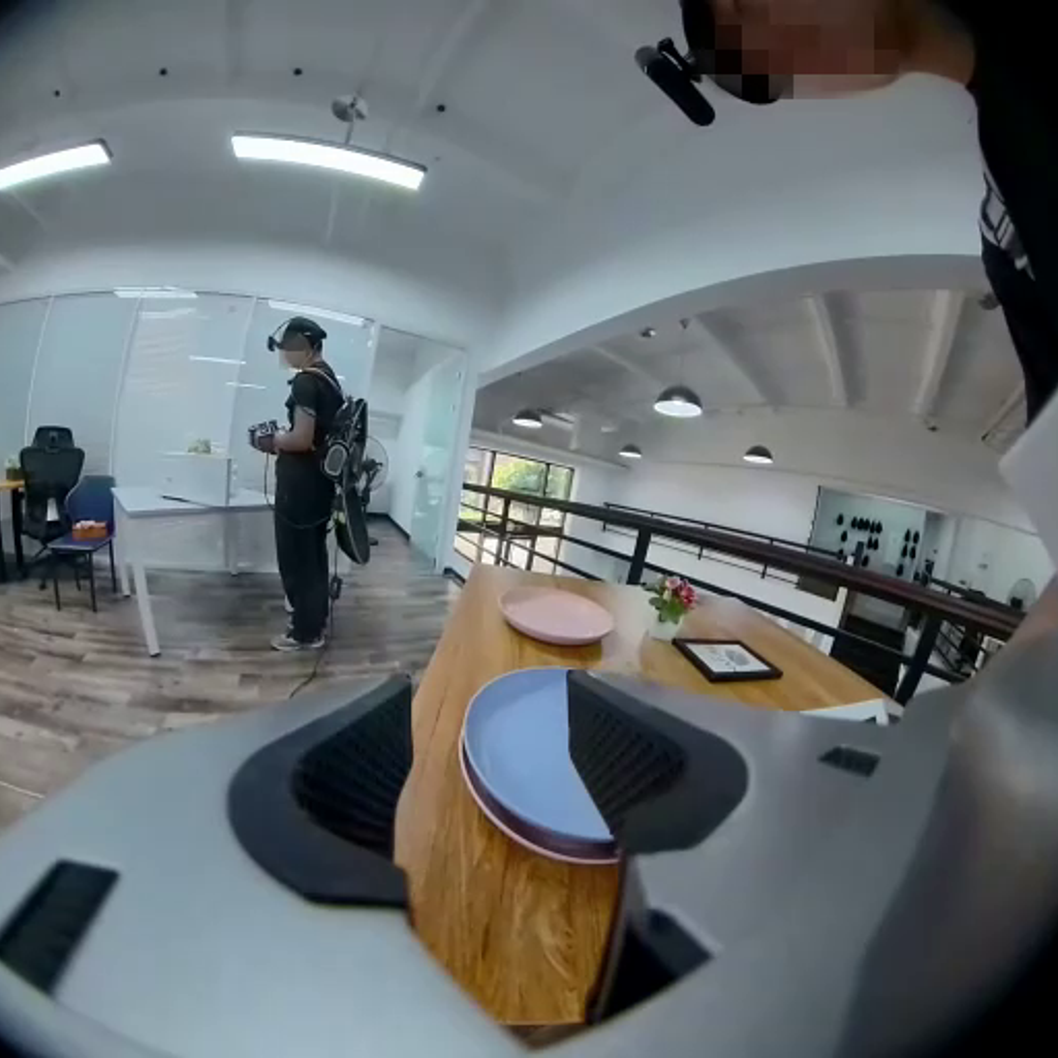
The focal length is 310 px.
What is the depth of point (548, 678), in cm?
39.3
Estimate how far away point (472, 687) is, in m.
0.414
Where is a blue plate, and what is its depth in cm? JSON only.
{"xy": [515, 732], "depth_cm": 32.1}
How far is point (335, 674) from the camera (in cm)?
140.4
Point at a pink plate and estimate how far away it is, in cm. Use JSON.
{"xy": [552, 614], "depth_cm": 68.6}
